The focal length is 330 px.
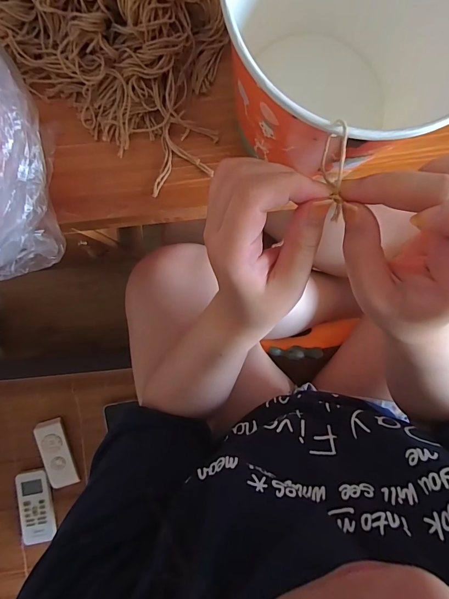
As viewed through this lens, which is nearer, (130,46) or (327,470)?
(130,46)

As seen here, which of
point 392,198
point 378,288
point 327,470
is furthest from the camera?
point 327,470

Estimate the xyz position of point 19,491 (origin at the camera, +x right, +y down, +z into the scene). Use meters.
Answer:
(-0.379, 0.355, 0.619)

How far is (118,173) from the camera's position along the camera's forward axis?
0.30 m

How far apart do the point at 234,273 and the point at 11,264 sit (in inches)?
8.45

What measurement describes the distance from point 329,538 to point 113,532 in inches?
6.19

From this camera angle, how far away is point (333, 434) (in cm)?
34.5

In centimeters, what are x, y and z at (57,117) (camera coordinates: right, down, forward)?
(-14.9, -16.1, 29.8)

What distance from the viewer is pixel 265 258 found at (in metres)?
0.20

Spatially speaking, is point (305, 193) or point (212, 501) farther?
point (212, 501)

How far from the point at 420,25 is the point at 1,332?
115.5cm

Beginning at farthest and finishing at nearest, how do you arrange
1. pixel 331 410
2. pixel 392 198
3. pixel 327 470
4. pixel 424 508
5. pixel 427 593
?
pixel 331 410, pixel 327 470, pixel 424 508, pixel 392 198, pixel 427 593

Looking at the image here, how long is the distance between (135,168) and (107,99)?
0.190 feet

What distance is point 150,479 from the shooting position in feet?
0.97

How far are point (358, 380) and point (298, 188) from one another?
427mm

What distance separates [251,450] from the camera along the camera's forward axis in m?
0.32

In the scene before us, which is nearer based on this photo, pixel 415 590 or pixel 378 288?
pixel 415 590

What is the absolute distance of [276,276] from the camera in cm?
20.6

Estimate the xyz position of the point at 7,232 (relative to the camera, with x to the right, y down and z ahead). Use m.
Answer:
(-0.161, -0.050, 0.248)

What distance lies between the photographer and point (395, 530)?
238 millimetres

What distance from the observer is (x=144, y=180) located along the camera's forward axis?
0.990ft

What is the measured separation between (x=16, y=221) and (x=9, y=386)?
1.548 feet

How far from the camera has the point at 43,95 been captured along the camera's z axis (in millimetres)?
289
